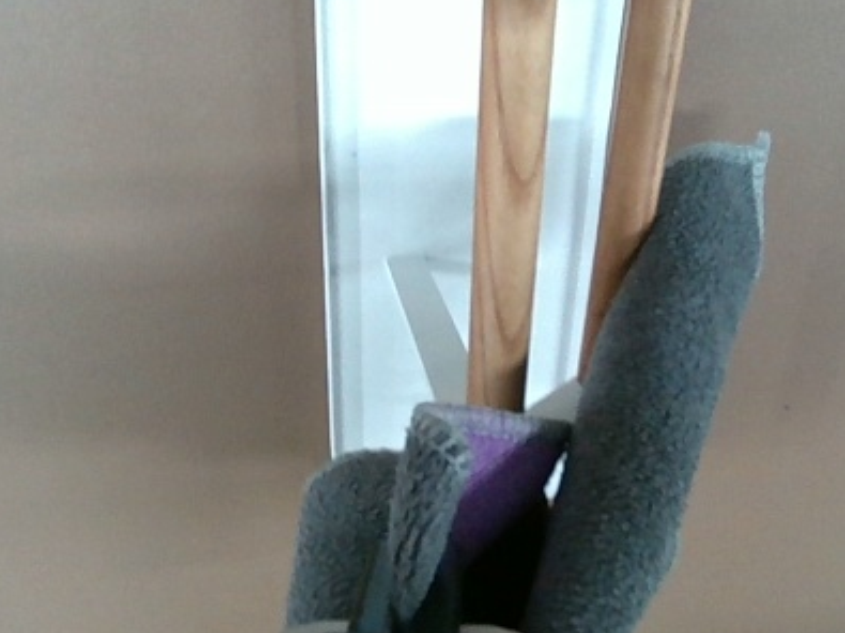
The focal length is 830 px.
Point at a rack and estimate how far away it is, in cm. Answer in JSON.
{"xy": [396, 65], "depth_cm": 28.8}
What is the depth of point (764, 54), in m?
0.315
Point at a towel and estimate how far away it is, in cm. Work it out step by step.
Location: (664, 386)
Edge pixels: (587, 381), (710, 417)
Span in pixels = sqrt((710 - 587)^2 + (417 - 381)^2) = 128 px
Physical span ≈ 3.4 cm
Depth = focal length * physical span / span in pixels = 830 * 3.4 / 128 = 22.0 cm
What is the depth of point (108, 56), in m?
0.272
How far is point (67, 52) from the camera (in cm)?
26.9
